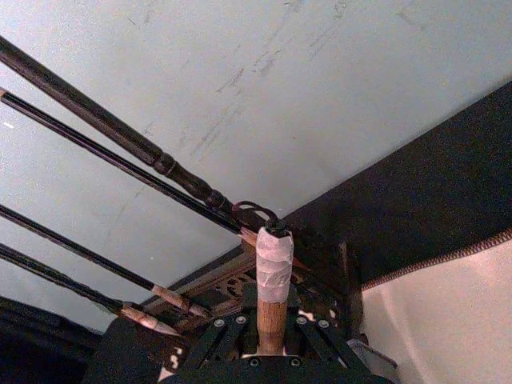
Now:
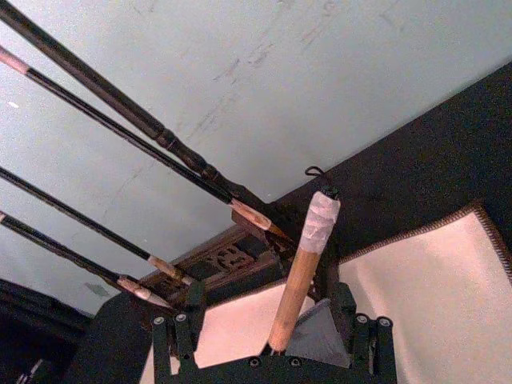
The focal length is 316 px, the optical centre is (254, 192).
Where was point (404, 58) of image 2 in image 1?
[425, 60]
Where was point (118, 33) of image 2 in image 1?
[112, 46]
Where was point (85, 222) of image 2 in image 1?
[82, 253]
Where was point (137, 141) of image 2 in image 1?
[131, 168]
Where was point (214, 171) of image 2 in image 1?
[220, 197]
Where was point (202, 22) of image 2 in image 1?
[202, 31]
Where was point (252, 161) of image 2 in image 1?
[261, 175]
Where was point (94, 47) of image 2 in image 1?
[88, 62]
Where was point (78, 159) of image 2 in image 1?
[79, 178]
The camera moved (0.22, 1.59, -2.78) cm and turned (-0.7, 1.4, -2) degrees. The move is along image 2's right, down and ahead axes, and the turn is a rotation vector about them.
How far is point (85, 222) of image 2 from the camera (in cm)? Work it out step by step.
Same point in image 1: (82, 253)
Lens distortion: small
Corrected for the turn = (82, 253) rotated by (0.7, -1.4, 2) degrees = (70, 244)
Parallax in y = 244 - 222 = 22 px
Pixels from centre = 244 - 192 = 52 px
Depth = (focal length * move down - pixels from centre * move ahead) / parallax = (316 * 1.59 - 52 * (-2.78)) / 22 = (502.44 - (-144.56)) / 22 = 647 / 22 = 29.4 cm
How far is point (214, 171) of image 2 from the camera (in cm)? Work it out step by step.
Same point in image 1: (220, 197)
Lens distortion: small
Corrected for the turn = (220, 197) rotated by (0.7, -1.4, 2) degrees = (212, 192)
Parallax in y = 192 - 171 = 21 px
Pixels from centre = 192 - 192 = 0 px
Depth = (focal length * move down - pixels from centre * move ahead) / parallax = (316 * 1.59 - 0 * (-2.78)) / 21 = (502.44 - 0) / 21 = 502.44 / 21 = 23.9 cm
